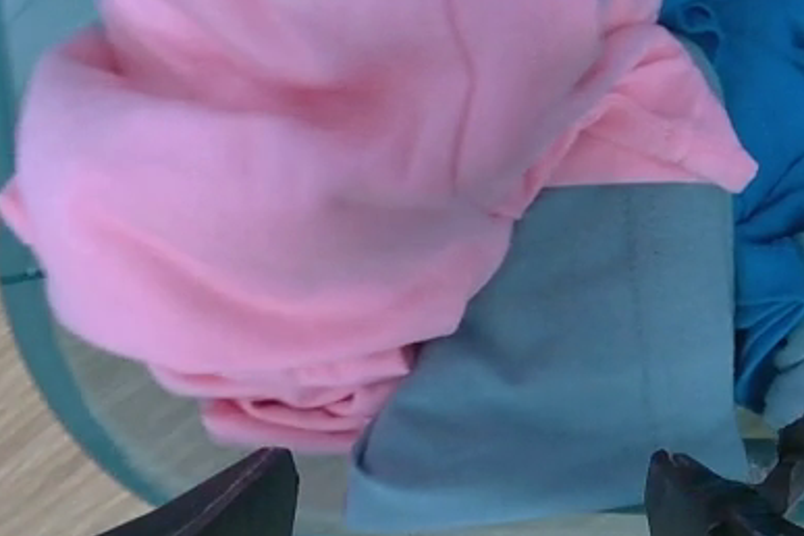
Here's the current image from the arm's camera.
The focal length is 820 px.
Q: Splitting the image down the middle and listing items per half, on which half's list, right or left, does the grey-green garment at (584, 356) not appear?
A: Left
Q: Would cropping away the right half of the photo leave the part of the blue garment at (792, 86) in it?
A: No
